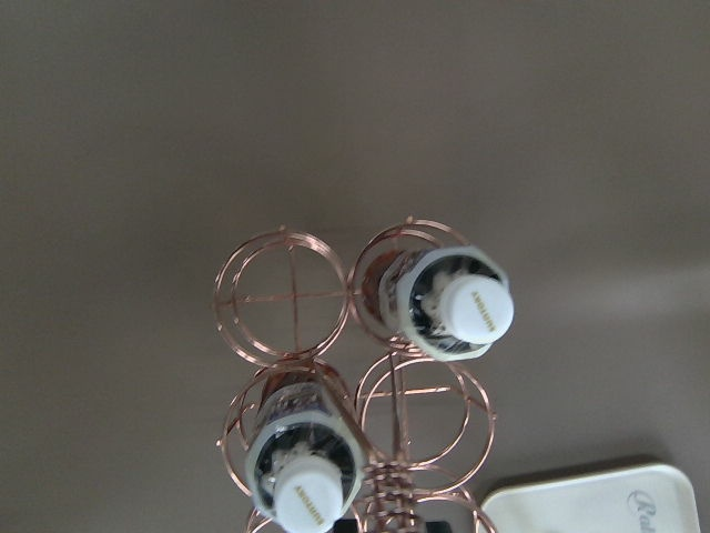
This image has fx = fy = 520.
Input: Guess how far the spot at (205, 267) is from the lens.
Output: Maybe 47.7 cm.
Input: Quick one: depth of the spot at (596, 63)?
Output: 50.1 cm, roughly.
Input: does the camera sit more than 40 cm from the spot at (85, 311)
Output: Yes
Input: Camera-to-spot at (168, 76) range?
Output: Roughly 46.4 cm.
